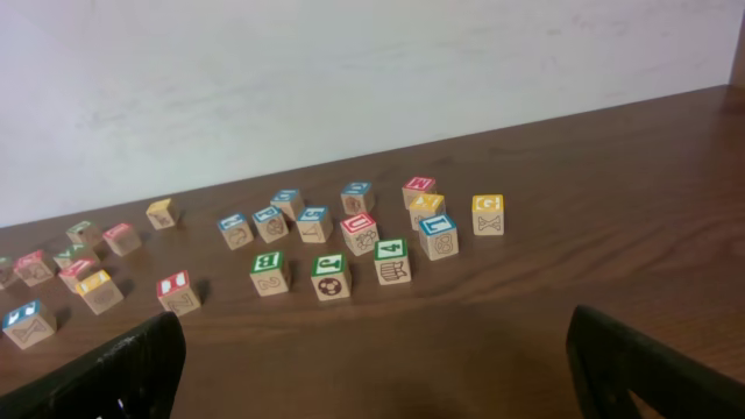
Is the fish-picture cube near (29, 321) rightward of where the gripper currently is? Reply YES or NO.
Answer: NO
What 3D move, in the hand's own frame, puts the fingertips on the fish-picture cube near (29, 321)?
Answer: 33.6 centimeters to the left / 18.4 centimeters down / 21.5 centimeters forward
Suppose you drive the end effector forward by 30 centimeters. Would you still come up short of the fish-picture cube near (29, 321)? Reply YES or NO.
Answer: NO
